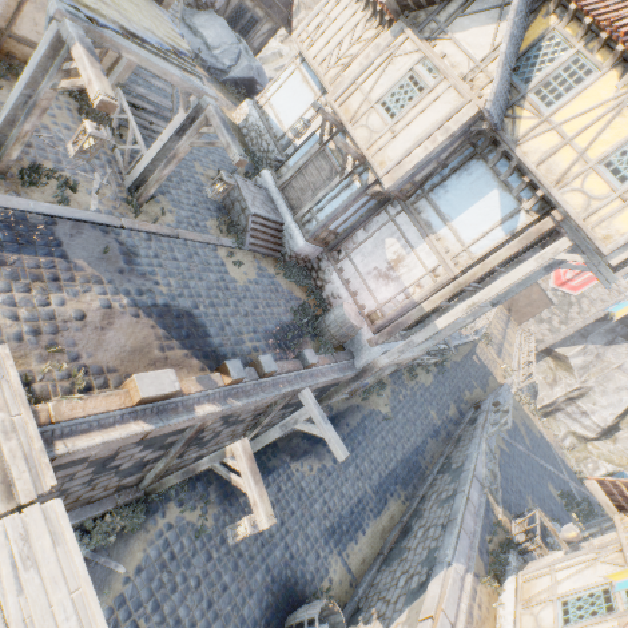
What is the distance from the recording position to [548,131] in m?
9.72

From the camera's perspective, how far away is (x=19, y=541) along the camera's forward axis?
4.87 metres

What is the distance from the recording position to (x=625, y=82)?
28.8ft

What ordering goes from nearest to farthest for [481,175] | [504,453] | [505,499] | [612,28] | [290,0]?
[612,28], [481,175], [505,499], [504,453], [290,0]

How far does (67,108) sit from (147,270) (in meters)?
4.70

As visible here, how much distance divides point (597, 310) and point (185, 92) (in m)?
42.7

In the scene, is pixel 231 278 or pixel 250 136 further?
pixel 250 136

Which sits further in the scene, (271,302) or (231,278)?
(271,302)

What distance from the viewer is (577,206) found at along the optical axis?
947 centimetres

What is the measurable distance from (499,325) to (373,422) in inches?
882

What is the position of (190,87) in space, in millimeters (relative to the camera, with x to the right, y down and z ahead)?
(-2434, -4492, 8069)

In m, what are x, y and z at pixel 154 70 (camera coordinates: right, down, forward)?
(-2.90, -4.46, 7.42)

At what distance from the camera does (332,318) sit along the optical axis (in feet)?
40.0

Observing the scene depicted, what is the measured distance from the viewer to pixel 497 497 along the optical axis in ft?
50.1

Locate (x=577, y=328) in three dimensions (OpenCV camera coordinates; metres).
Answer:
(25.04, 1.14, 40.28)

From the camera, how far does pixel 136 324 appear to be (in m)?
7.91

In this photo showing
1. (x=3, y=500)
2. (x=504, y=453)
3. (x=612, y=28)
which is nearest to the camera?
(x=3, y=500)

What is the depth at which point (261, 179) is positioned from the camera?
14056mm

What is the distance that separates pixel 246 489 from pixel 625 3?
13.4 metres

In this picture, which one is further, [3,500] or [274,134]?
[274,134]

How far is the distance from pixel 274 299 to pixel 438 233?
4976 mm

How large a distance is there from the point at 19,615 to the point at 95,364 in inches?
127

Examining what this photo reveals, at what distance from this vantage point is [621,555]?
10.6 m
